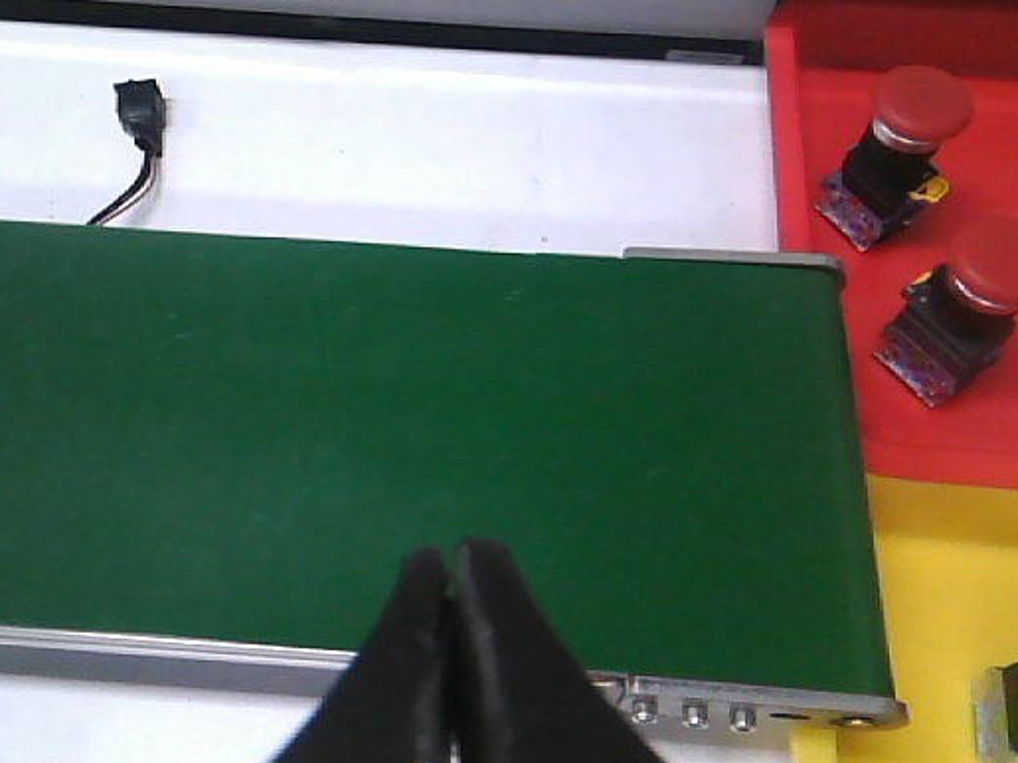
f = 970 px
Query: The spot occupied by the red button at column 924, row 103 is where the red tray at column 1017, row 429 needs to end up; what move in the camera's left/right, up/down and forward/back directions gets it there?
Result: 0.043 meters left / 0.125 meters up / 0.013 meters back
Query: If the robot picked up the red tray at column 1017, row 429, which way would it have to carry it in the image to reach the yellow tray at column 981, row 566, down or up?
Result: down
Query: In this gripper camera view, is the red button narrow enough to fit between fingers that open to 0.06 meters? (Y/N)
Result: Y
